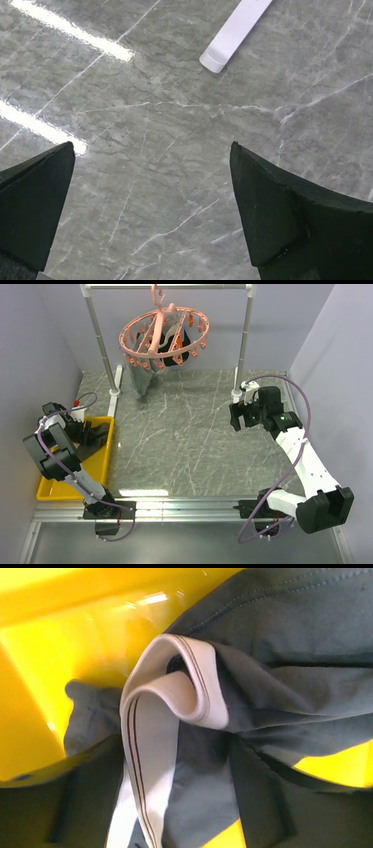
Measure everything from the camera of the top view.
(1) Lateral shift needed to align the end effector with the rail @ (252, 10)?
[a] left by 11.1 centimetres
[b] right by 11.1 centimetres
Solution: [b] right by 11.1 centimetres
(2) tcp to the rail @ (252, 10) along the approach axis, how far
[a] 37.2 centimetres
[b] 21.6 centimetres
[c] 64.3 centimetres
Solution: [b] 21.6 centimetres
